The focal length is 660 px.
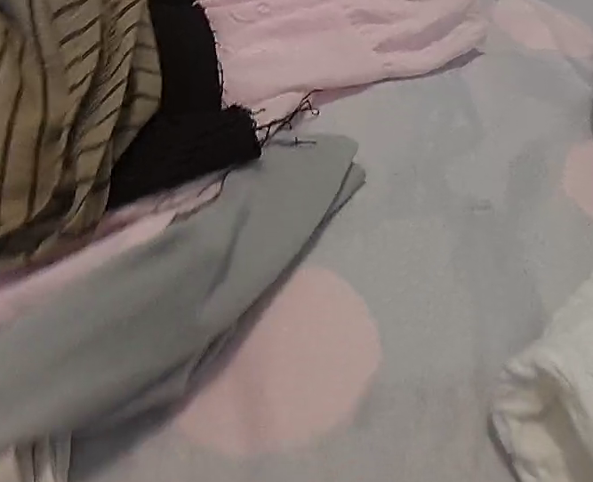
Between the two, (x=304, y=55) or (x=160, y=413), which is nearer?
(x=160, y=413)

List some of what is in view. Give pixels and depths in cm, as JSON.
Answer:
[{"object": "bedspread", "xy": [451, 255], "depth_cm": 23.9}]

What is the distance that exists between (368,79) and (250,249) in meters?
0.126

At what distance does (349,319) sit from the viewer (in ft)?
0.710

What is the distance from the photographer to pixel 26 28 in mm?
232

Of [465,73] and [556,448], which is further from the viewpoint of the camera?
[465,73]

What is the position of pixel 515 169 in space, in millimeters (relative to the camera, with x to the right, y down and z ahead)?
(93, -33, 276)

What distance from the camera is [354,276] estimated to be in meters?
0.229

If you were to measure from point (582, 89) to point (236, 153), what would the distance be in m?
0.202

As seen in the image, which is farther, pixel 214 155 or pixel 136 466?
pixel 214 155

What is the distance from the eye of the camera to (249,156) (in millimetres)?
241

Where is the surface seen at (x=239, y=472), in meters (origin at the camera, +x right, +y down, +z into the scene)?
(-0.018, 0.065, 0.181)

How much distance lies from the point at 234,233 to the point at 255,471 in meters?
0.072

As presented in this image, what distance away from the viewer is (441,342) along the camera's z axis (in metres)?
0.213

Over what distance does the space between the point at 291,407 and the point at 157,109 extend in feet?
0.391

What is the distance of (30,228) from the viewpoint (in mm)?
196

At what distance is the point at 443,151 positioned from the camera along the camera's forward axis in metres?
0.279

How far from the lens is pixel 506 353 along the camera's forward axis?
21.1cm
